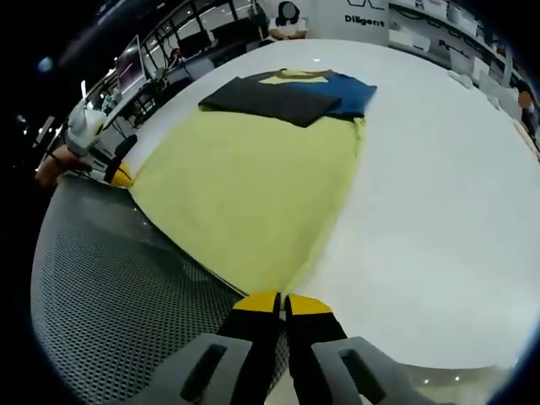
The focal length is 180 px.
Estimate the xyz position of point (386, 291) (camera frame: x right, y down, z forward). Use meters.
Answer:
(0.082, 0.062, 0.110)

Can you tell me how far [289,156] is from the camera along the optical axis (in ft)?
0.628

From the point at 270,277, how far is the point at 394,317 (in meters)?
0.107

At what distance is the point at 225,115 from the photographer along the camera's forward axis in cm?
27.5

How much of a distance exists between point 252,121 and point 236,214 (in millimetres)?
157

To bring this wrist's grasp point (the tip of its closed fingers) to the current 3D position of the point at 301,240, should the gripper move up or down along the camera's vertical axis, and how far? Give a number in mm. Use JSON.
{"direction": "up", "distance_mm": 31}

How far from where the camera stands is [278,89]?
27.9cm

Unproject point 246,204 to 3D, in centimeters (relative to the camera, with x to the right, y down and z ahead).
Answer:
(-3.2, -0.7, 17.2)

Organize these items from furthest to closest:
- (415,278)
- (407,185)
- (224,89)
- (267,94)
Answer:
(224,89) > (267,94) > (407,185) > (415,278)

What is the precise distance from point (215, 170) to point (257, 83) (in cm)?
25.5

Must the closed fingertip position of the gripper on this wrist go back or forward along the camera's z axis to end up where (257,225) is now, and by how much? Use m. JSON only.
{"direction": "forward", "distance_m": 0.031}

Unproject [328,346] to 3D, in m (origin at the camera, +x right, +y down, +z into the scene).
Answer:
(0.019, 0.052, 0.052)

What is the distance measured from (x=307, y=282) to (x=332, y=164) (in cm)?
11.8

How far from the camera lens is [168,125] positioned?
0.340 m

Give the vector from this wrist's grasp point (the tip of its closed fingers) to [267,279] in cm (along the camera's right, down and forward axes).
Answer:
(-2.1, -0.1, 0.6)

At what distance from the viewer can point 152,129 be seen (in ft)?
1.212

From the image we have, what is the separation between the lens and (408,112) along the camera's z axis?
0.202 m

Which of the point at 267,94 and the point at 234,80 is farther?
the point at 234,80

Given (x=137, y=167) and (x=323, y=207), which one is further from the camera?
(x=137, y=167)

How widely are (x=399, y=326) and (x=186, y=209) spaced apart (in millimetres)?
242

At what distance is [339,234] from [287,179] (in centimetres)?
7.6

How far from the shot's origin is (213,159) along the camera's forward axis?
219 mm

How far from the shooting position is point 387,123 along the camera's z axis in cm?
19.4

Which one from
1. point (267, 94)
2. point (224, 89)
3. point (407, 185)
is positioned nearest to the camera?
point (407, 185)

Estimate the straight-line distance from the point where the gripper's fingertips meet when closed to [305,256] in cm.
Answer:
2.4

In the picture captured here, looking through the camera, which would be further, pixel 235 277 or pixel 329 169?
pixel 329 169

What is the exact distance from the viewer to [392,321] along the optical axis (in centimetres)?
9.7
